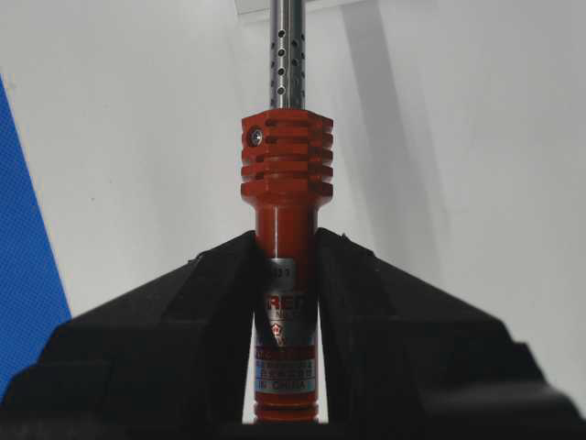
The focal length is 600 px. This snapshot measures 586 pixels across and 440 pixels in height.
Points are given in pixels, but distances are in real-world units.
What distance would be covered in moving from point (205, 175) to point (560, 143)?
0.418ft

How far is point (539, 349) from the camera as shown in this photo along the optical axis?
225mm

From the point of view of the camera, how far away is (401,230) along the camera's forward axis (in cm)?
21.6

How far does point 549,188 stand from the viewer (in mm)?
215

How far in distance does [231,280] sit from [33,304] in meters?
0.144

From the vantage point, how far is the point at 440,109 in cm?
21.0

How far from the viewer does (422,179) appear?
8.39 inches

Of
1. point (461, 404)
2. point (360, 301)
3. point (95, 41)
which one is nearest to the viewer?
point (461, 404)

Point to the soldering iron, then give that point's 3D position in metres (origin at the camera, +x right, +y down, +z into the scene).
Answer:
(286, 174), at (-0.001, -0.013, 0.149)

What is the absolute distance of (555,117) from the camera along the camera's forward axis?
0.212 metres

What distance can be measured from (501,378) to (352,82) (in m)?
0.151

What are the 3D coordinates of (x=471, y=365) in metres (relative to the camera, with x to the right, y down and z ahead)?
(0.023, 0.017, 0.074)

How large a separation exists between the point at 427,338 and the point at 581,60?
0.565 feet

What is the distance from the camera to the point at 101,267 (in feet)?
0.706

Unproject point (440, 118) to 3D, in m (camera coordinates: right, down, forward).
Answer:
(0.053, -0.039, 0.210)

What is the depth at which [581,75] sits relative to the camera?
210mm

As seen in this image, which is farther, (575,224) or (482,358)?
(575,224)
